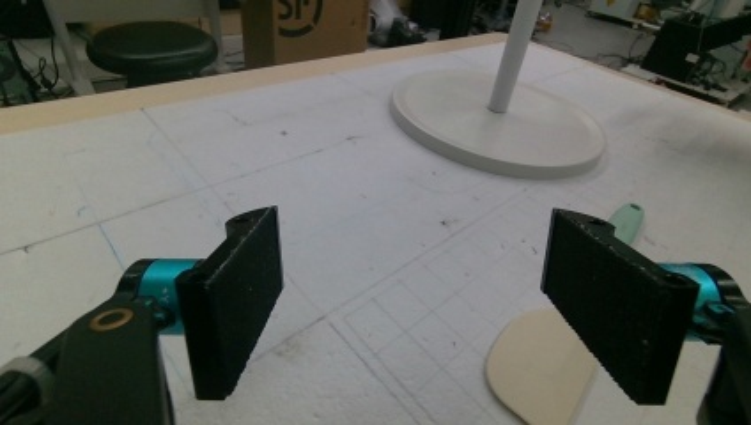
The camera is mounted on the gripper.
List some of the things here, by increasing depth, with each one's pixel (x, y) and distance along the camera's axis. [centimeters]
- beige spatula: [537, 365]; 18.0 cm
- white round stand: [541, 135]; 34.9 cm
- black stool: [144, 52]; 94.0 cm
- brown cardboard box: [273, 30]; 152.9 cm

